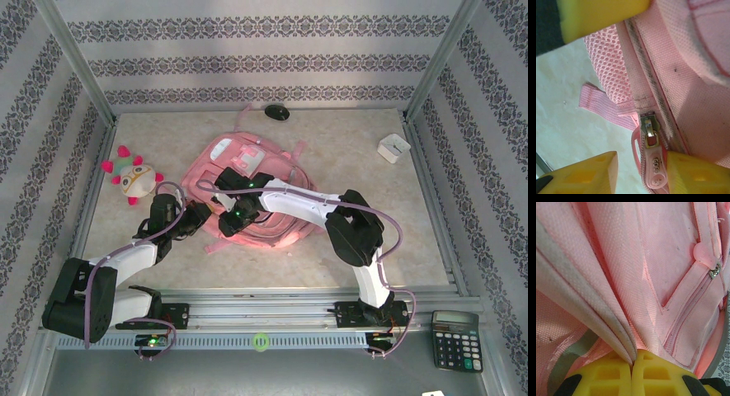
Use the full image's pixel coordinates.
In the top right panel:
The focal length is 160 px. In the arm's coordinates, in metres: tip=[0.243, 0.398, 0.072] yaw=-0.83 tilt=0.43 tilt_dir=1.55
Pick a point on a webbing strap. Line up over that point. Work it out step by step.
Webbing strap: pixel (599, 103)
Going straight down, the gripper lands at: (643, 158)
Error right in the image ≈ -0.067 m
Error up in the image ≈ 0.020 m
Image right, in the arm's axes = (cos(yaw), sin(yaw)) = (cos(-0.83), sin(-0.83)) = (0.675, -0.738)
Image up, in the arm's axes = (-sin(yaw), cos(yaw)) = (0.738, 0.675)
Move = error right × image right + error up × image up = -0.067 × (0.675, -0.738) + 0.020 × (0.738, 0.675) = (-0.030, 0.063) m
Target = tip + move = (0.243, 0.398) + (-0.030, 0.063) = (0.213, 0.461) m
Length of the move = √((-0.030)² + 0.063²) = 0.070 m
Lined up to begin with (within 0.02 m)? 0.070 ≥ 0.02, so no
